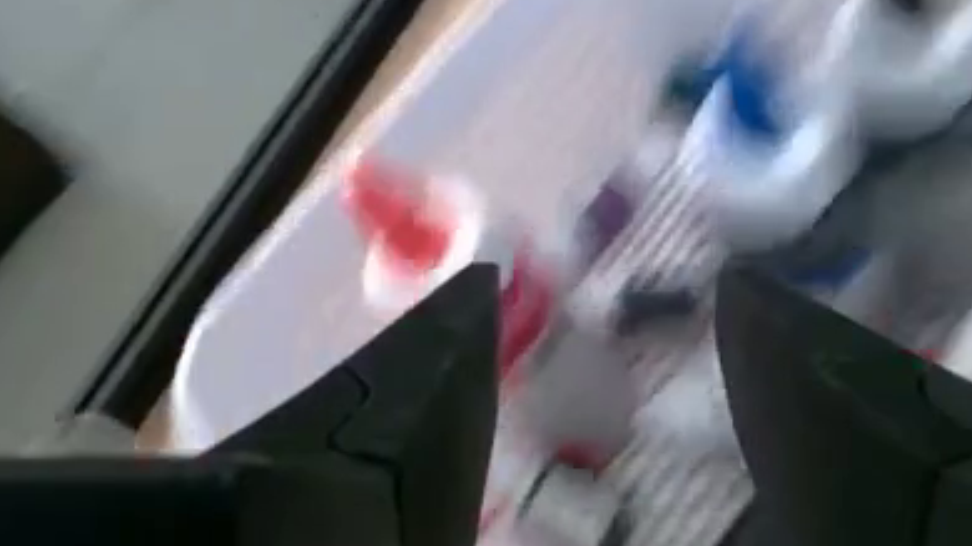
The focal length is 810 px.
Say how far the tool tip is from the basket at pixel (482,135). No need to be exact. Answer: 0.13 m
